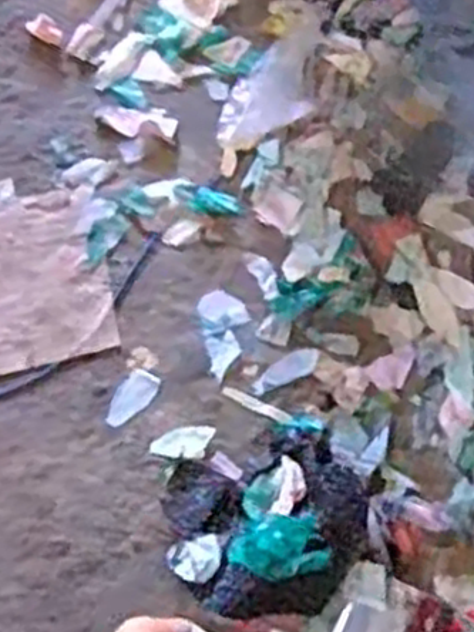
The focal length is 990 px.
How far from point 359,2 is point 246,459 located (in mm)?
671

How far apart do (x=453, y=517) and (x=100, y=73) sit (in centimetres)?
79.0

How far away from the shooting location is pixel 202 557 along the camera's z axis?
116.4 centimetres

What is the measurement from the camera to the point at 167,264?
1.326 metres

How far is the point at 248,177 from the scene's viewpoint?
1349 mm

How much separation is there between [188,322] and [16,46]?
1.700 feet

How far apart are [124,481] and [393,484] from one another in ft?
1.078

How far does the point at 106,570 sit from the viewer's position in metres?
1.207

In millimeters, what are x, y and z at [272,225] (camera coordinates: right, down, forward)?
(48, -122, 1323)

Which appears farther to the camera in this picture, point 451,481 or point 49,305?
point 49,305

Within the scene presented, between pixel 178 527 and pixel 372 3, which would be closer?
pixel 178 527

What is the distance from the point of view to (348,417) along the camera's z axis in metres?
1.234

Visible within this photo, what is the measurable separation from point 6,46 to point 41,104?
0.123m

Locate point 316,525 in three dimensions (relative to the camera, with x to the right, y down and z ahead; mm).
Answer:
(89, 229, 1110)

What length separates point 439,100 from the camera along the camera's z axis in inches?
53.79

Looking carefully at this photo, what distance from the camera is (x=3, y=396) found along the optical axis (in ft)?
4.260

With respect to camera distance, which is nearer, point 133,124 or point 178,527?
point 178,527

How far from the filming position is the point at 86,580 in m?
1.207

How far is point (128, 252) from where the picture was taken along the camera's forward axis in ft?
4.381

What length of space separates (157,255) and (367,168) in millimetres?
313

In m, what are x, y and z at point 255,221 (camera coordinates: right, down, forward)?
(0.025, -0.128, 1.331)
